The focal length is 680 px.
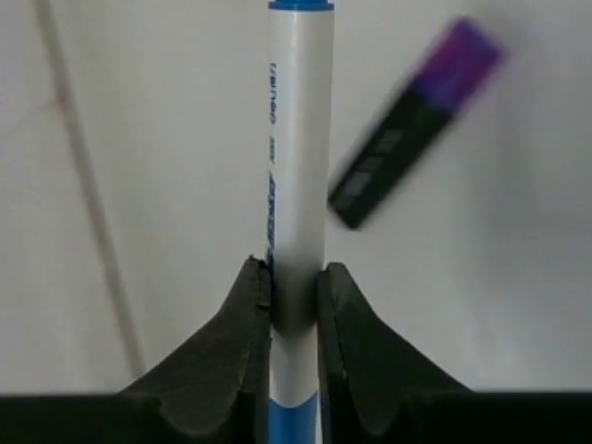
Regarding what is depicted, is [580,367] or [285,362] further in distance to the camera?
[580,367]

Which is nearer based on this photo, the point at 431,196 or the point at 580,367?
the point at 580,367

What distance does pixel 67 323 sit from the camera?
1.530ft

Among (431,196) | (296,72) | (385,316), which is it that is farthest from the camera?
(385,316)

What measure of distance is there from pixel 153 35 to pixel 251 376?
0.341 meters

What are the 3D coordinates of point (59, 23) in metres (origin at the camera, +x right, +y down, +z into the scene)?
(-0.161, -0.135, 0.453)

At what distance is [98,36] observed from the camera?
0.428 m

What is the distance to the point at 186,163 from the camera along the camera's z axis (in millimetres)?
386

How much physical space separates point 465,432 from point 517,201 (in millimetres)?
246

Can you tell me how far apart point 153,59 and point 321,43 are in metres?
0.289

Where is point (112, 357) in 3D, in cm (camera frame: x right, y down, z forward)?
(-11.7, 8.6, 43.9)

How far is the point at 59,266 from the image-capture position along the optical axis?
18.43 inches

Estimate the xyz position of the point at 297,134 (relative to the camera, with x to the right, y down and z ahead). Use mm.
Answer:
(0, -17, 133)

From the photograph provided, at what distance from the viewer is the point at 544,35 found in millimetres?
255

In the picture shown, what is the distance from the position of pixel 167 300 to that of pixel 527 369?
216 mm

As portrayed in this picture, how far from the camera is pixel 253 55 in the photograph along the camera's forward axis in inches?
13.71

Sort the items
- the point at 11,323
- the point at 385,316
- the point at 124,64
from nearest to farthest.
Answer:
the point at 385,316, the point at 124,64, the point at 11,323

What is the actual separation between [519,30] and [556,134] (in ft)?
0.146

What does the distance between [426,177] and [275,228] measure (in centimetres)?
16.5

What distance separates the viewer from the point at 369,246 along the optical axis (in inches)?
12.39

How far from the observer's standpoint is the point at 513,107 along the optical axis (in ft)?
0.871

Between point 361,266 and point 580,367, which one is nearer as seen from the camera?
point 580,367

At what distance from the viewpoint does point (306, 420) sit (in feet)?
0.511
